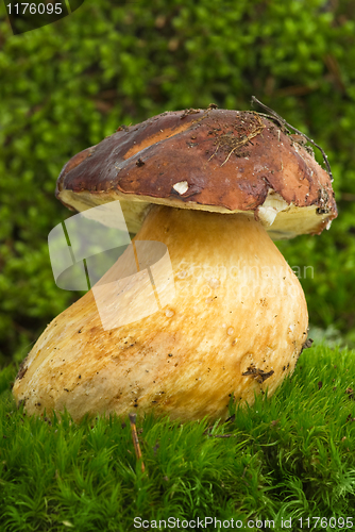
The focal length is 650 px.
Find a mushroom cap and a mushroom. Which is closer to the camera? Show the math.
Mushroom cap: at (204, 170), depth ≈ 20.4 cm
Mushroom: at (210, 267), depth ≈ 23.0 cm
Comparison: 20.4 < 23.0
Closer to the camera: mushroom cap
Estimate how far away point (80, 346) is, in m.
0.227
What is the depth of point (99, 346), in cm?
22.3
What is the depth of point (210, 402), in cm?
22.1
